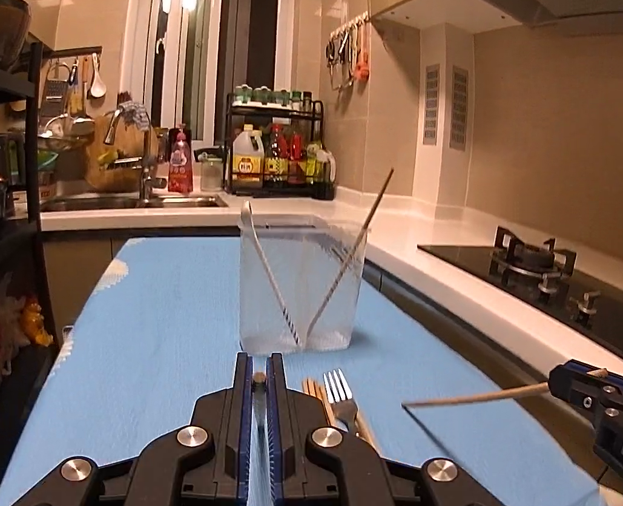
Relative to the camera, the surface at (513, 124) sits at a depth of 102.5 cm.
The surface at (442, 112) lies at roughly 116.3 cm from the camera.
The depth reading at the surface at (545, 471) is 24.9 cm.
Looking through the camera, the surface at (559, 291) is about 56.6 cm away.
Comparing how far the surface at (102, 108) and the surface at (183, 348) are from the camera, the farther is the surface at (102, 108).
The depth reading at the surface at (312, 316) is 43.9 cm.
